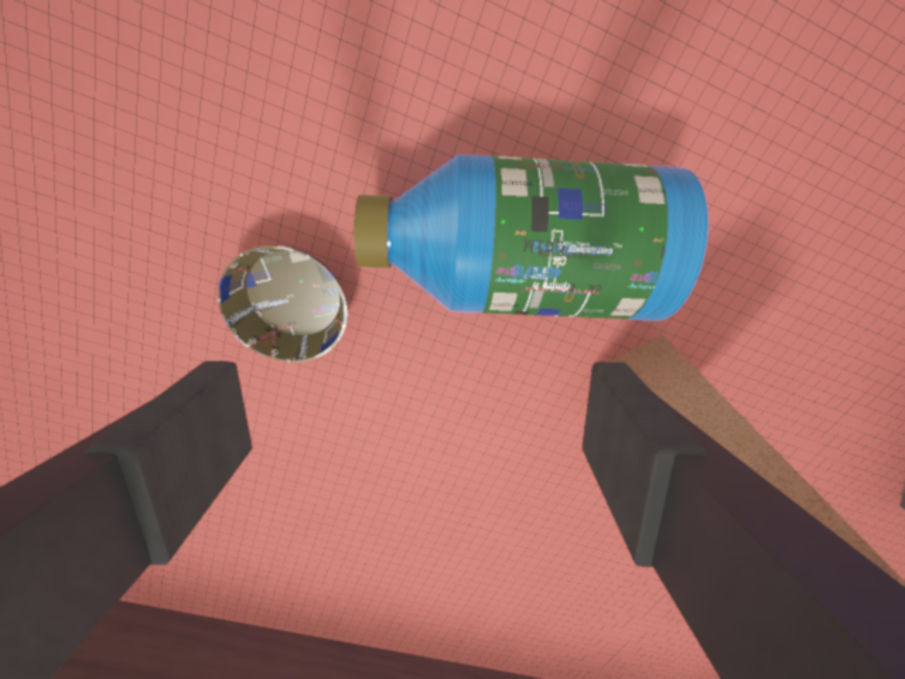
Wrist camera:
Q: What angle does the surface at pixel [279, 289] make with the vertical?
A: 90°.
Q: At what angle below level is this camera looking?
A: 62°.
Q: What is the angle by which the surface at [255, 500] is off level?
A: 0°.
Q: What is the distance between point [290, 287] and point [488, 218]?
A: 12.0 centimetres.
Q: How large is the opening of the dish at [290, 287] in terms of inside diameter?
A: 5.9 centimetres.
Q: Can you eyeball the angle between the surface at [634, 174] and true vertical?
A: 20°.
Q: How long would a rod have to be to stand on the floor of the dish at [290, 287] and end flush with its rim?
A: 1.7 centimetres.
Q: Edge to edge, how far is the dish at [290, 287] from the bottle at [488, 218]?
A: 1.9 centimetres.
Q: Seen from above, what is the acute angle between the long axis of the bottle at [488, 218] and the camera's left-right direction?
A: 3°.
